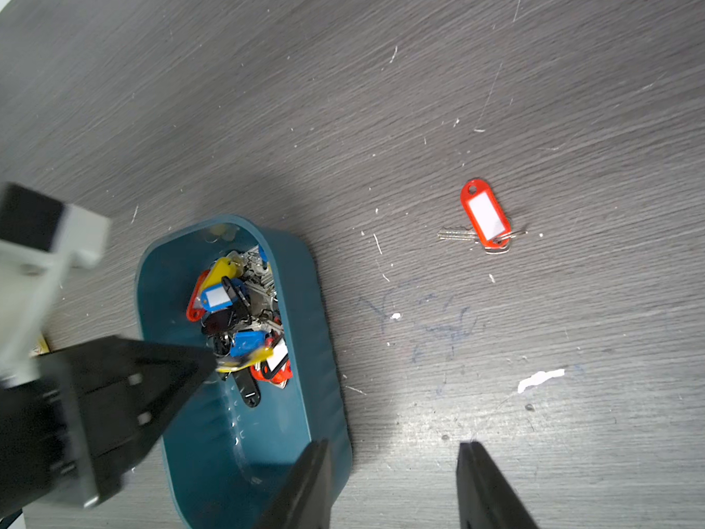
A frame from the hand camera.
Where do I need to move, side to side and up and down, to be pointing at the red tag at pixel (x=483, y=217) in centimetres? Adjust 5.4 cm right and 0.2 cm up.
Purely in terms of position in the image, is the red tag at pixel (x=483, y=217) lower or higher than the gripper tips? The red tag at pixel (x=483, y=217) is higher in the image.
